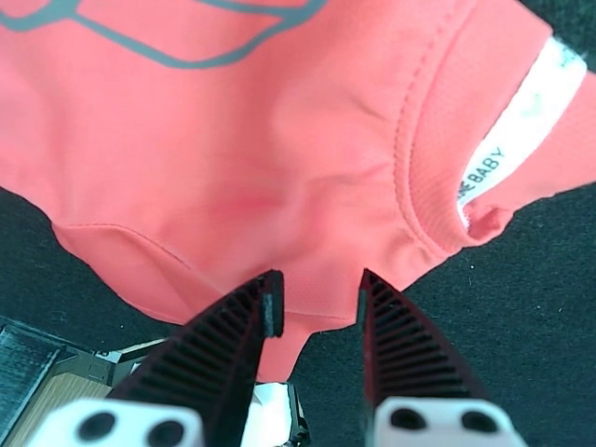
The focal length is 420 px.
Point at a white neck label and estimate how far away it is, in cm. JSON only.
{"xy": [530, 113], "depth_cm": 10.3}
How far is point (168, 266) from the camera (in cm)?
16.8
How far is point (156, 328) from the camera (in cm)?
24.3
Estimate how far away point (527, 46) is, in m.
0.097
